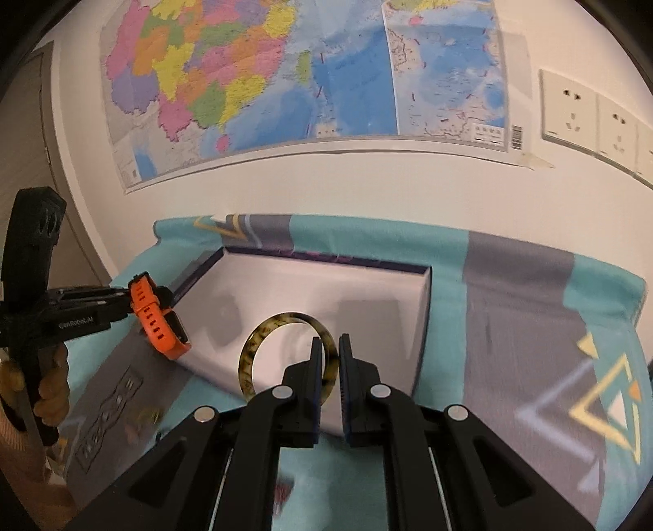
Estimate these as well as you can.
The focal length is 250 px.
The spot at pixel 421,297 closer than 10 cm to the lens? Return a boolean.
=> False
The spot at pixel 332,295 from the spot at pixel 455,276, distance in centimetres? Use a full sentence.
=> The straight-line distance between the spot at pixel 332,295 and the spot at pixel 455,276 is 15.5 cm.
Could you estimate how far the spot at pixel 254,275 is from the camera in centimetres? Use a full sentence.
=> In this image, the depth of the spot at pixel 254,275 is roughly 33.9 cm.
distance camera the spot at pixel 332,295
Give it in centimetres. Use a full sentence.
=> The spot at pixel 332,295 has a depth from the camera of 28.9 cm.
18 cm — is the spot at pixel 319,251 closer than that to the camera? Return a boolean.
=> False
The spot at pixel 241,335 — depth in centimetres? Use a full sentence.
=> From the viewpoint of this photo, the spot at pixel 241,335 is 26.6 cm away.
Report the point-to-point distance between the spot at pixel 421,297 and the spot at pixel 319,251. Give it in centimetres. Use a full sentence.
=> The distance of the spot at pixel 421,297 from the spot at pixel 319,251 is about 17.7 cm.
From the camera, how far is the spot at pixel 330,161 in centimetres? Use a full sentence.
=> Judging by eye, the spot at pixel 330,161 is 30.8 cm from the camera.
